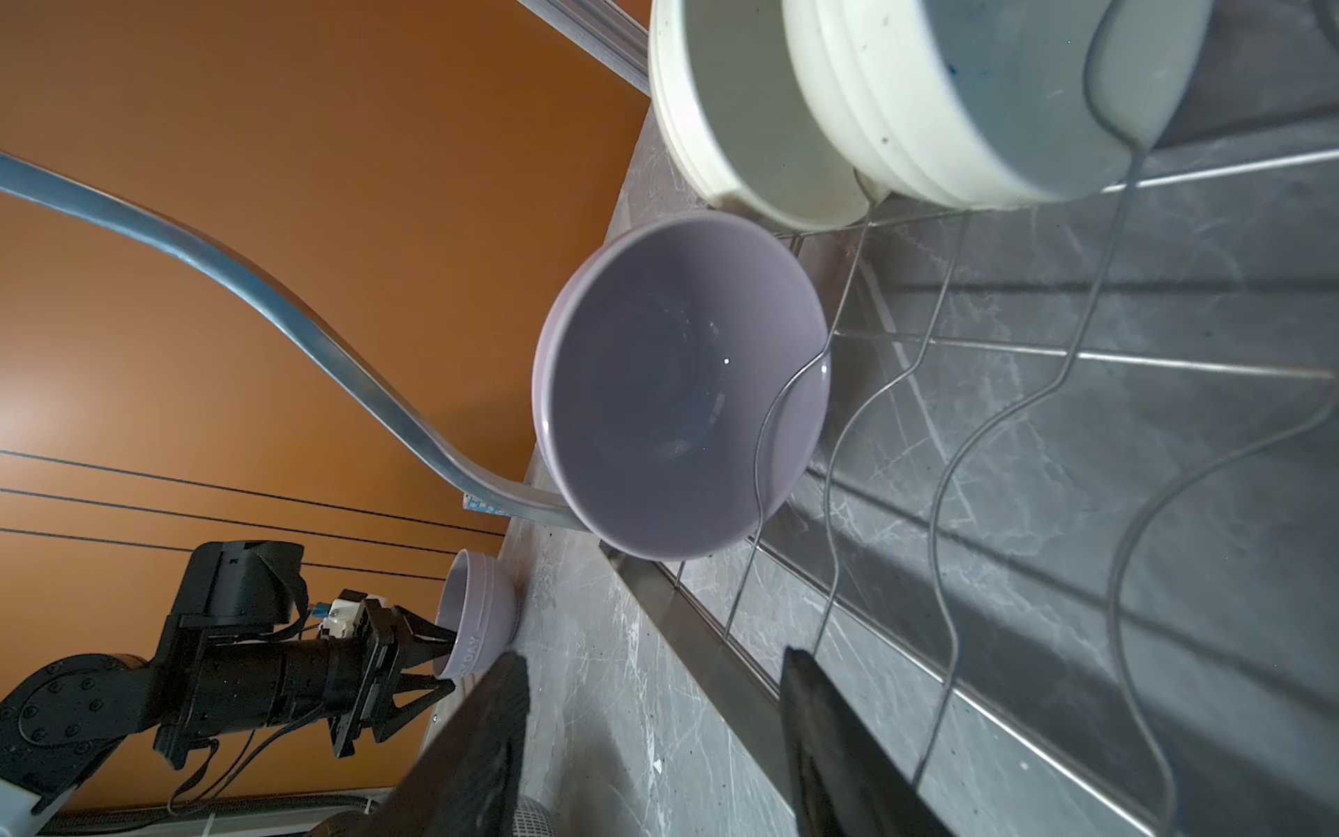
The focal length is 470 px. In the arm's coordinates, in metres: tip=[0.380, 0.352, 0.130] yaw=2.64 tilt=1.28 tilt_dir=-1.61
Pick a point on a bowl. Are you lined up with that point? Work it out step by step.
Bowl: pixel (755, 155)
Where the gripper would land, going straight down: (960, 698)
Offset right in the picture: about 0.032 m (measured in the arm's xy plane; from this camera angle, the point appears left of the landing spot)
Offset up in the picture: about 0.144 m
Picture right, in the arm's axes = (cos(yaw), sin(yaw)) = (cos(2.64), sin(2.64)) = (-0.877, 0.481)
Picture up, in the arm's axes = (-sin(yaw), cos(yaw)) = (-0.481, -0.877)
Move = offset right * picture right + offset up * picture up = 0.032 * (-0.877, 0.481) + 0.144 * (-0.481, -0.877) = (-0.097, -0.111) m
Target = tip + move = (0.380, 0.352) + (-0.097, -0.111) = (0.283, 0.241) m
Length of the move = sqrt((-0.097)^2 + (-0.111)^2) = 0.147 m
Lined up (within 0.02 m)? 0.147 >= 0.02, so no
